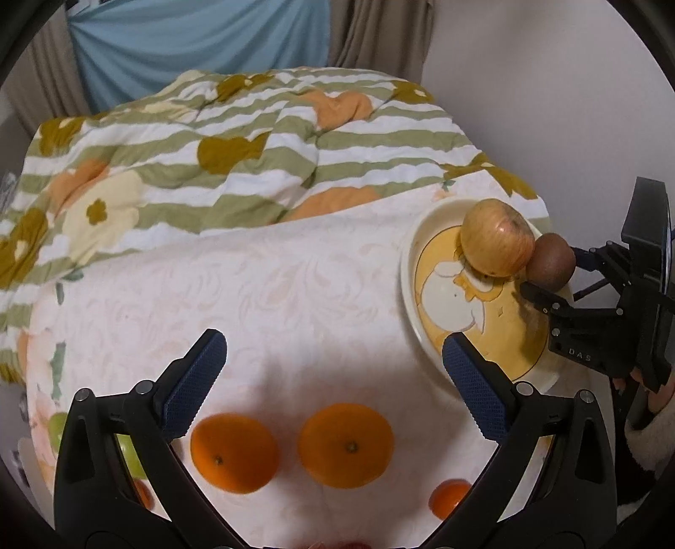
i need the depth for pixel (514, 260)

around 17.5 cm

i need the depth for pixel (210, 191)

around 49.2 cm

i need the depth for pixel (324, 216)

around 26.9 cm

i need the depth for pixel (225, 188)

around 44.7 cm

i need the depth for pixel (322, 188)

around 50.3 cm

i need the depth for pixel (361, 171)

around 55.1 cm

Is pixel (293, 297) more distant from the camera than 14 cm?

yes

